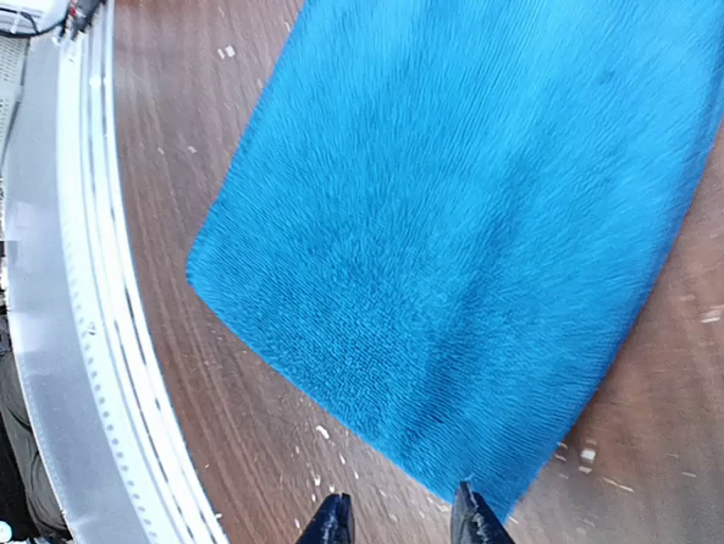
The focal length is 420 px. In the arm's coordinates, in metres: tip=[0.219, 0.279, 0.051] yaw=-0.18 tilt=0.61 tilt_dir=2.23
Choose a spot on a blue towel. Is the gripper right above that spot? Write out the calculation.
Blue towel: at (437, 235)
Going straight down, the gripper lands at: (451, 463)
Gap right in the picture ~ -0.001 m
Gap up in the picture ~ 0.069 m
Picture right, in the arm's axes = (cos(yaw), sin(yaw)) = (cos(-0.18), sin(-0.18)) = (0.984, -0.179)
Picture up, in the arm's axes = (-sin(yaw), cos(yaw)) = (0.179, 0.984)
Move = gap right * picture right + gap up * picture up = -0.001 * (0.984, -0.179) + 0.069 * (0.179, 0.984) = (0.011, 0.068) m
New position = tip + move = (0.219, 0.279) + (0.011, 0.068) = (0.230, 0.347) m
Length of the move = sqrt(0.011**2 + 0.068**2) = 0.069 m
Lined up (within 0.02 m)? 0.069 >= 0.02, so no
